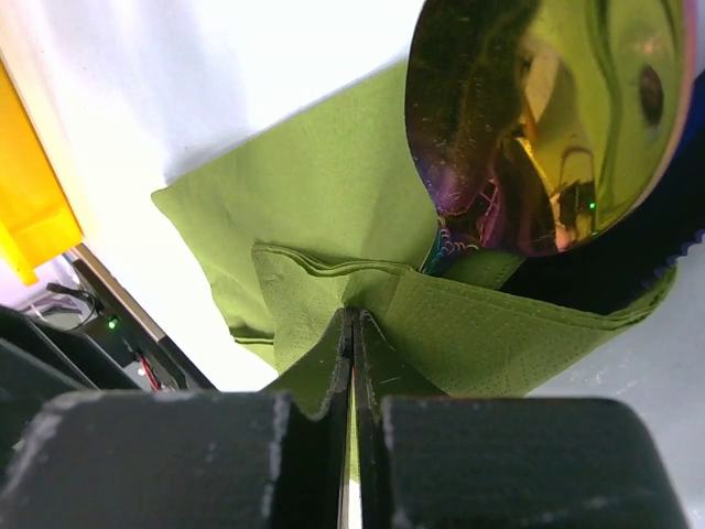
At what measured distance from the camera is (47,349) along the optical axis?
13.9 cm

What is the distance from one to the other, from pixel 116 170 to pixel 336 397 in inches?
9.40

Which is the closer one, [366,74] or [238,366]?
[366,74]

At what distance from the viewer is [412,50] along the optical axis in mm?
79

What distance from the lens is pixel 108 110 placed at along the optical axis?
0.217 m

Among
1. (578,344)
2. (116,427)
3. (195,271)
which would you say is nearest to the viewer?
(116,427)

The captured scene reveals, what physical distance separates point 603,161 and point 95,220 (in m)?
0.379

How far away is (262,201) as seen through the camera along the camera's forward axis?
0.161 meters

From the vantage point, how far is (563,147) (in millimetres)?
73

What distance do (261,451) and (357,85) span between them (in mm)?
97

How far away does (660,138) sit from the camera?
63 millimetres

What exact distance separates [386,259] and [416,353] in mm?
30

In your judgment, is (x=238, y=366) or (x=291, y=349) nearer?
(x=291, y=349)

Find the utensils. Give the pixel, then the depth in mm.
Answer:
(540,121), 73 mm

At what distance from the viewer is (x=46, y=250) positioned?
1.291 ft

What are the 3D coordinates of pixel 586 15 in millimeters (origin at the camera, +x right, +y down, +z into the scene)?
(34, -36, 61)

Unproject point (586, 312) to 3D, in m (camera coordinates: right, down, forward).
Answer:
(0.049, 0.010, 0.089)

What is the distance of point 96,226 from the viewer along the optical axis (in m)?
0.359
